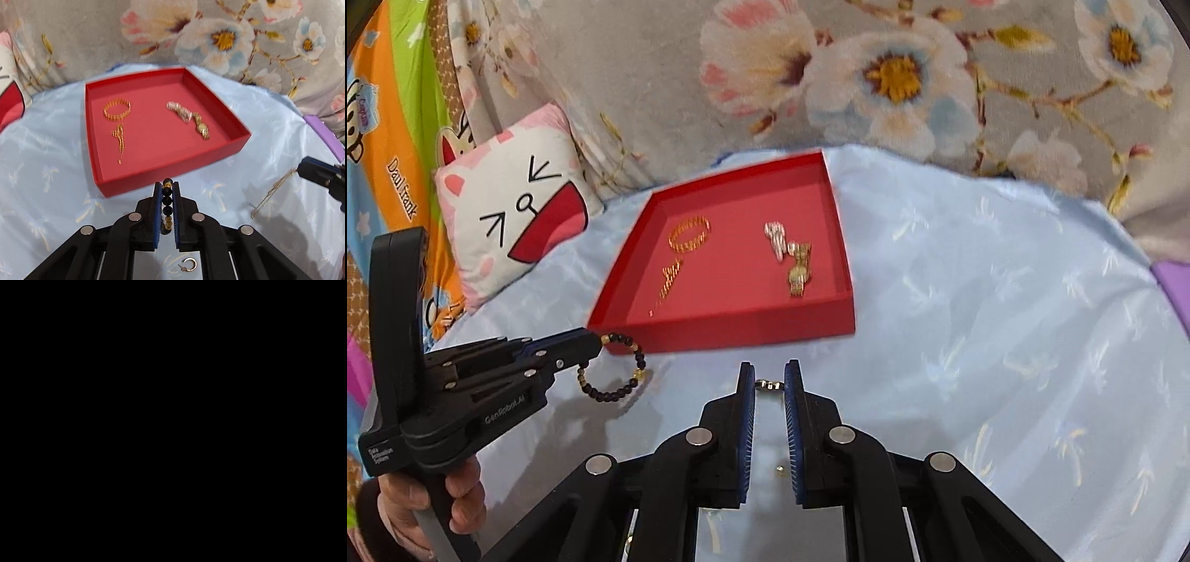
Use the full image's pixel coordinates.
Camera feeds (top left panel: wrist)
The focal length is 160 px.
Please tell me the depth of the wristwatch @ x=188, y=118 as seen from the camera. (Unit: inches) 12.1 inches.
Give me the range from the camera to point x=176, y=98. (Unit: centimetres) 35.8 centimetres.
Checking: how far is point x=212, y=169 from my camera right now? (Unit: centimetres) 24.9 centimetres.
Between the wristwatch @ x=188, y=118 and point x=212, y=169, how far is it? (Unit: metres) 0.112 metres.
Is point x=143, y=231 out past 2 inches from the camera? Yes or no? Yes.
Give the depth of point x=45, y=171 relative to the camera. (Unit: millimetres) 200 millimetres.
